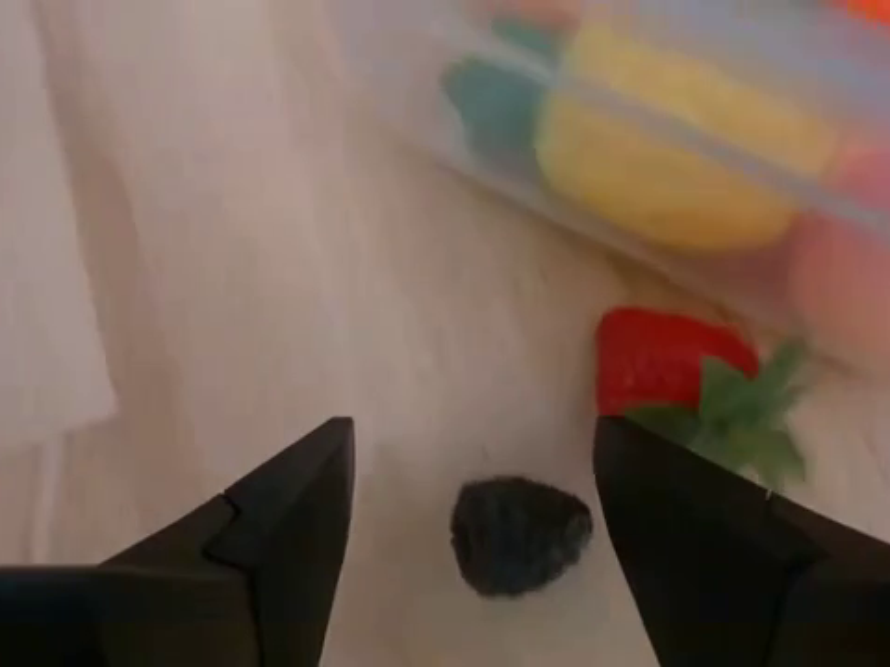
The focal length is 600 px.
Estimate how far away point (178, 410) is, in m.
0.141
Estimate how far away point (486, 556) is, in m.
0.119
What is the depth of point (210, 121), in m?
0.162
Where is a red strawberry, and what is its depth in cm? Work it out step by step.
Pixel: (668, 358)
Opposite edges: (596, 361), (757, 361)
Span in the image = 757 - 596 = 161 px
Actual span ~ 3.5 cm
Depth = focal length * actual span / span in the image = 600 * 3.5 / 161 = 13.0 cm
